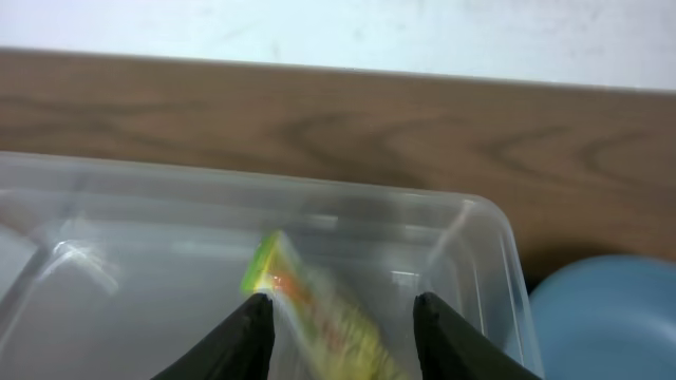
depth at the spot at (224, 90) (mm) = 366
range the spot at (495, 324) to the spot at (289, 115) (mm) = 264
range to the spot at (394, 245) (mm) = 250
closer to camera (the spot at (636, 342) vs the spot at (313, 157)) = spot at (636, 342)
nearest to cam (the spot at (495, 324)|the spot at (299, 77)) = spot at (495, 324)
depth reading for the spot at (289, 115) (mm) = 349
